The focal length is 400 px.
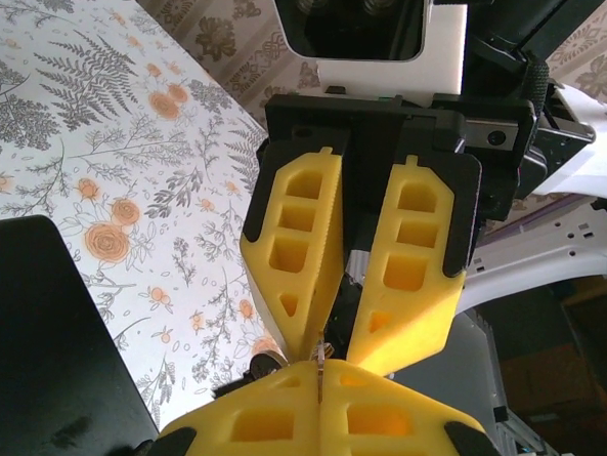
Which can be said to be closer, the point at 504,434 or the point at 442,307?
the point at 442,307

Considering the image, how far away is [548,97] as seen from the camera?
10.01 inches

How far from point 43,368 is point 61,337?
0.040 feet

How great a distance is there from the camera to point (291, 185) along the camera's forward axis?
127 mm

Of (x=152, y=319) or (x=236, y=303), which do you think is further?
(x=236, y=303)

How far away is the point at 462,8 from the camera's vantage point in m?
0.109

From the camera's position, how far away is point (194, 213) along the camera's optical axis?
463mm

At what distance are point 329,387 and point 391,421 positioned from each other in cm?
1.3

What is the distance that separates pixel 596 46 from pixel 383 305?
0.654m

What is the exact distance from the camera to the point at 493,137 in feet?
0.468

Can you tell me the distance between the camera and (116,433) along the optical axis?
14.4 centimetres

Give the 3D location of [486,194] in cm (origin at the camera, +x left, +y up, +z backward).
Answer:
(-6.9, 1.3, -14.8)

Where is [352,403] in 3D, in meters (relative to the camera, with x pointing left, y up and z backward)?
(-0.009, -0.031, -0.070)

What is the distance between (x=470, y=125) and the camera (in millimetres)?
141

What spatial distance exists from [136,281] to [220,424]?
0.338 m

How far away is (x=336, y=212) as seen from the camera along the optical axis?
0.128m

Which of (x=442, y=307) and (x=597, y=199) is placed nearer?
(x=442, y=307)

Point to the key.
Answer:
(319,356)
